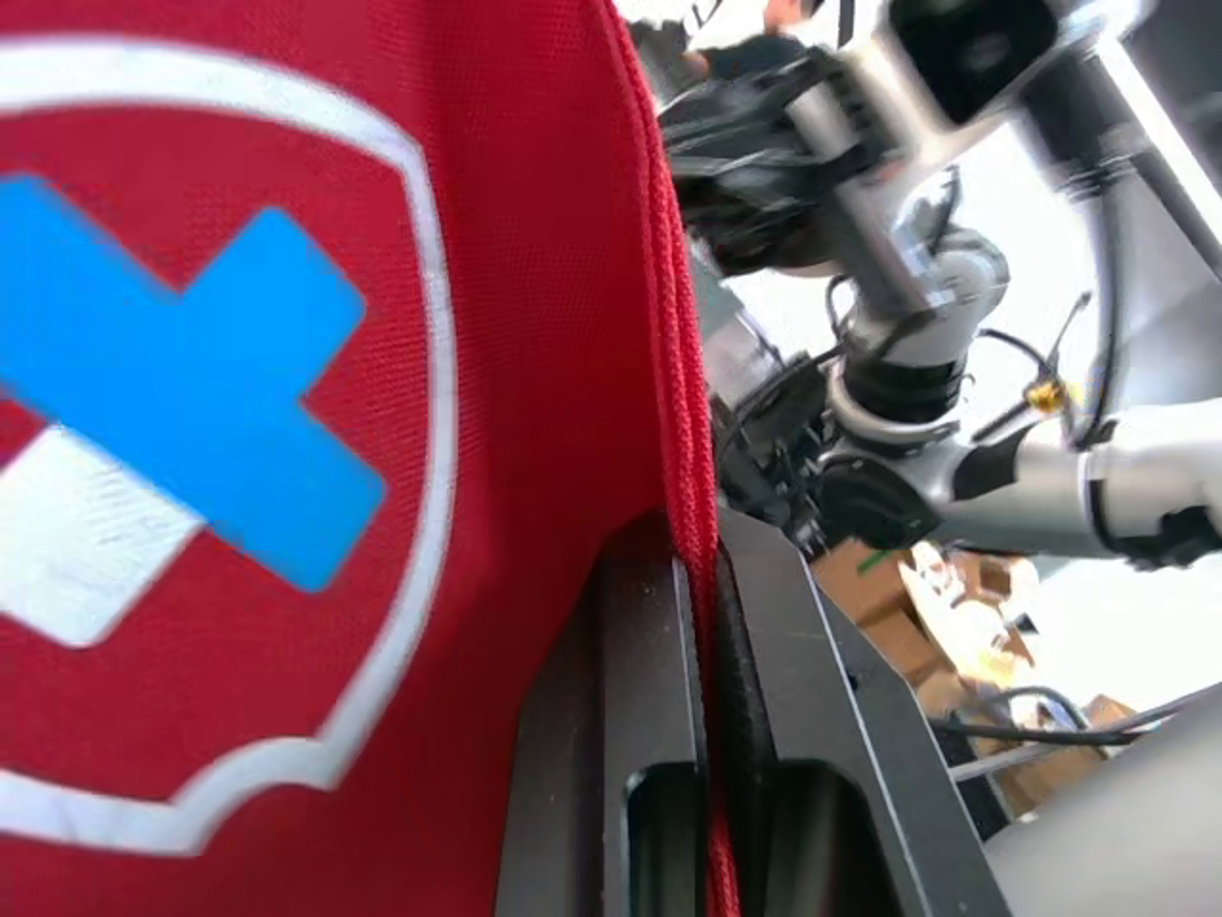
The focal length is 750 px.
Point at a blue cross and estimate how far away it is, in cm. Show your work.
Position in the image: (188, 381)
Edge pixels: (114, 456), (279, 213)
Size in pixels = sqrt((279 - 114)^2 + (456 - 213)^2) = 294 px
Physical size: about 3.5 cm
Depth = focal length * physical size / size in pixels = 750 * 3.5 / 294 = 8.9 cm
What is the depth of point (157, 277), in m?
0.09
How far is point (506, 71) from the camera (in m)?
0.10
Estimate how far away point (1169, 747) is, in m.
0.26
